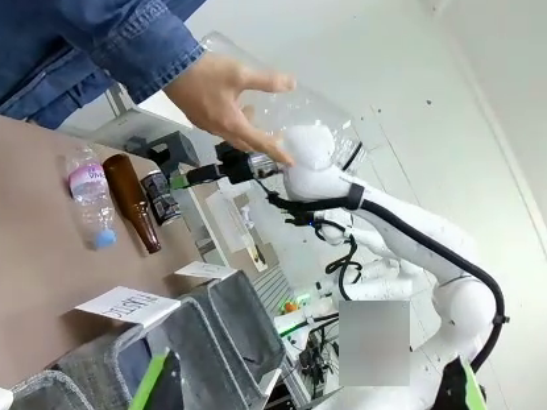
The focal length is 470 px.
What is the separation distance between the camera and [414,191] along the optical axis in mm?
3512

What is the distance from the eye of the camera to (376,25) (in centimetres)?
362.3

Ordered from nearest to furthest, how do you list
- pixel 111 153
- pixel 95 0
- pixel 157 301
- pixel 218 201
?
pixel 95 0, pixel 157 301, pixel 111 153, pixel 218 201

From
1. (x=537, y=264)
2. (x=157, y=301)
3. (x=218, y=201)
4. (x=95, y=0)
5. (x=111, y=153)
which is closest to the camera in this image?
(x=95, y=0)

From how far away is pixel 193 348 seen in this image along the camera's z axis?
2.315 ft

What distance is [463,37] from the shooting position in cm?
328.5

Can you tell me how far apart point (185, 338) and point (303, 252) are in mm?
2957

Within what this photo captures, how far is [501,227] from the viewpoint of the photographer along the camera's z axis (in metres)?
3.383

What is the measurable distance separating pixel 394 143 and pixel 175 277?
2935 millimetres

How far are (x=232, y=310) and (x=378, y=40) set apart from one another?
3.167 m

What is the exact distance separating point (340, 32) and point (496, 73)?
1272 millimetres

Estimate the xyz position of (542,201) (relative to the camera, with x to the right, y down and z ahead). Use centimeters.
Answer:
(198.2, -8.2, 314.7)

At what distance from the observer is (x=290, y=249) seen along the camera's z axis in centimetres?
365.6

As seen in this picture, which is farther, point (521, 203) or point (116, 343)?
point (521, 203)

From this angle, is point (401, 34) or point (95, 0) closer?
point (95, 0)

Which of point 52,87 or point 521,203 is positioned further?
point 521,203

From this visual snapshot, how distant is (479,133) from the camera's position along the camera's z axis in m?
3.452

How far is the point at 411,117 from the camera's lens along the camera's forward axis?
3.546 metres

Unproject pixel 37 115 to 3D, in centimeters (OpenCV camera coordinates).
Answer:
(-39.0, -15.9, 72.1)

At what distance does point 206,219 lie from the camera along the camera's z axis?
199.8 centimetres

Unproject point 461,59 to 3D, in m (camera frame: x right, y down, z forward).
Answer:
(1.473, -1.188, 3.482)

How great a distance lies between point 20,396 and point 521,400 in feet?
13.109

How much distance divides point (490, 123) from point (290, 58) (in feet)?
5.403
